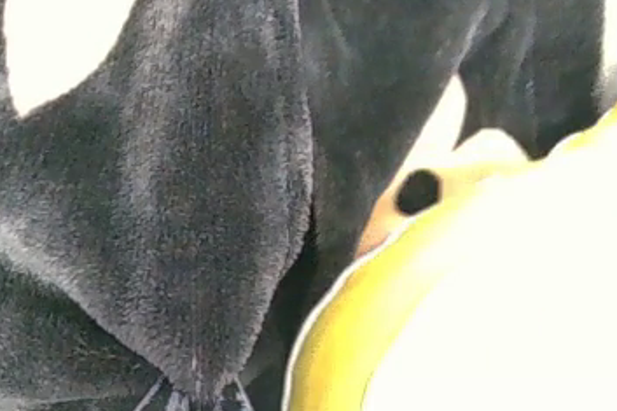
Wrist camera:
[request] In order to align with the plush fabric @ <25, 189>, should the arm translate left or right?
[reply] Looks like left.
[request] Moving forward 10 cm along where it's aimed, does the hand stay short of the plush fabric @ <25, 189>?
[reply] no
